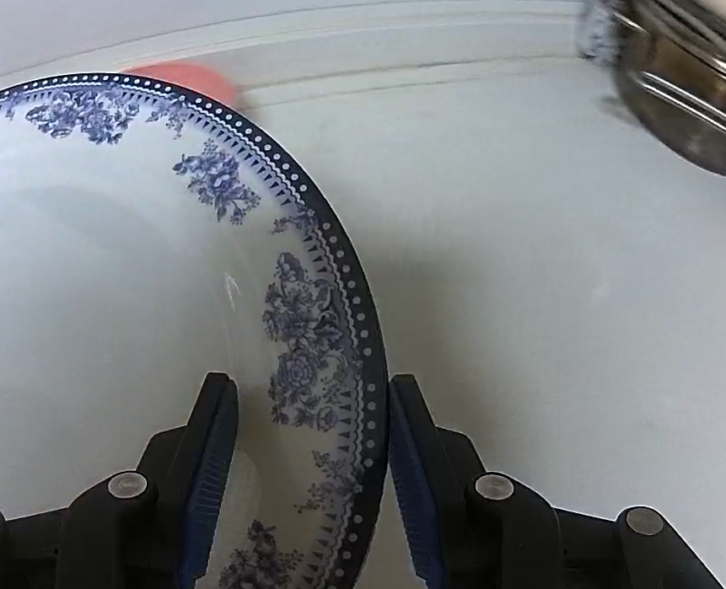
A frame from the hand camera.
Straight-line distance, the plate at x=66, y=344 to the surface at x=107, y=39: 0.327 meters.
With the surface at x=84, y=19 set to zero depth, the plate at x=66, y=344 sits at -0.194 meters.
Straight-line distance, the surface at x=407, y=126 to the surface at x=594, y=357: 0.220 meters.
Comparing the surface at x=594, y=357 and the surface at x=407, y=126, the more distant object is the surface at x=407, y=126.
